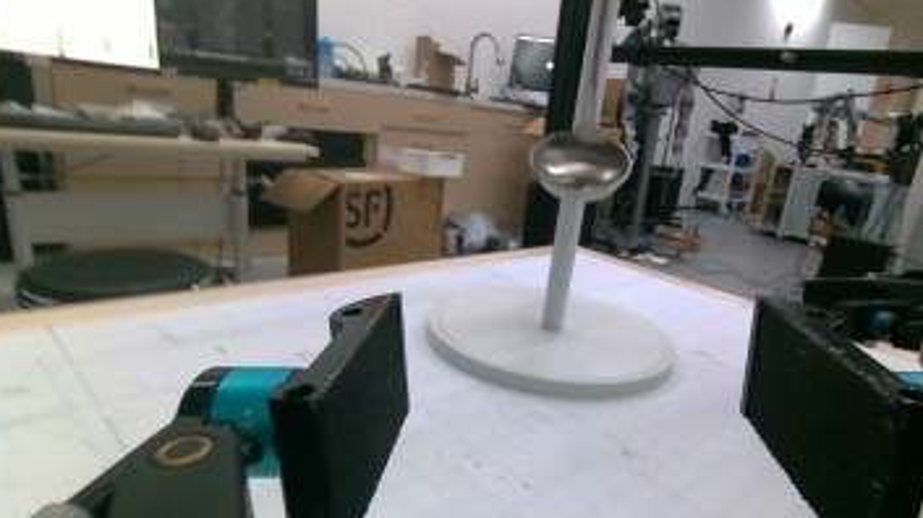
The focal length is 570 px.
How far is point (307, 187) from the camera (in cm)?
181.8
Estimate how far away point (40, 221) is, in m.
1.670
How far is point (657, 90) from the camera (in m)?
3.388
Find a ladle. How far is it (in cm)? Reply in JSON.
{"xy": [579, 160], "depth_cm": 41.7}
